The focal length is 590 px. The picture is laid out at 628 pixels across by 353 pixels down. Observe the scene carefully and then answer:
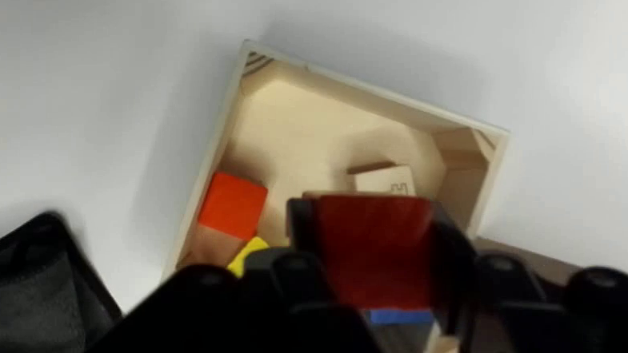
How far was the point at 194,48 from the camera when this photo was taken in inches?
13.01

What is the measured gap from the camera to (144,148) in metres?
0.328

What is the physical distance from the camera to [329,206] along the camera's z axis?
157mm

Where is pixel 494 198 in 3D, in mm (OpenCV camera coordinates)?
(102, 13, 349)

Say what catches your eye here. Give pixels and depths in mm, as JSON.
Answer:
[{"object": "orange cube", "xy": [232, 204], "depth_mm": 301}, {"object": "plain wooden block", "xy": [385, 180], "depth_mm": 308}, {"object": "red block", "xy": [374, 248], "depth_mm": 149}]

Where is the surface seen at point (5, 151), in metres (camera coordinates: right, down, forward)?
(-0.177, -0.014, 0.320)

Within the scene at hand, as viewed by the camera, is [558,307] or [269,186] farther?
[269,186]

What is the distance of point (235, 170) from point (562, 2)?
0.209m

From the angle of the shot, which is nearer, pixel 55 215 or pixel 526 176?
pixel 55 215

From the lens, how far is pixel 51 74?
322 mm

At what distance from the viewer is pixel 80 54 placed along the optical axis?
0.324 m

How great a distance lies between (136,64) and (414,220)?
227 millimetres

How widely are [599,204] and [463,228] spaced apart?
0.110 meters

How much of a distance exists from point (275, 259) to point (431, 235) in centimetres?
4.5

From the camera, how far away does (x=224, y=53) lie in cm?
33.2

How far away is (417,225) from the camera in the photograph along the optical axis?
15.4 cm

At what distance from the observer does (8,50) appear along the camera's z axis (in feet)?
1.048

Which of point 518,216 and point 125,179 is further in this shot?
point 518,216
